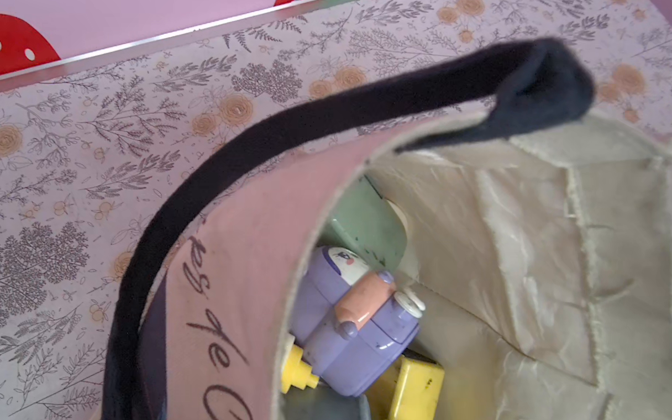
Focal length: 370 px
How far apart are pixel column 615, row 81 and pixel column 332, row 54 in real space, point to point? Roughly 14.3 inches
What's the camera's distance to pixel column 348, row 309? Roughly 9.0 inches
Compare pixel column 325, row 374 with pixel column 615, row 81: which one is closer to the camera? Pixel column 325, row 374
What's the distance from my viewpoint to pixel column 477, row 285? Roughly 9.4 inches
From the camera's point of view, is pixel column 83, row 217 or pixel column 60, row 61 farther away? Pixel column 60, row 61
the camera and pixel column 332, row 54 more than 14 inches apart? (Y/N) Y
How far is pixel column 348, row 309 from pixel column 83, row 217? Roughly 11.7 inches
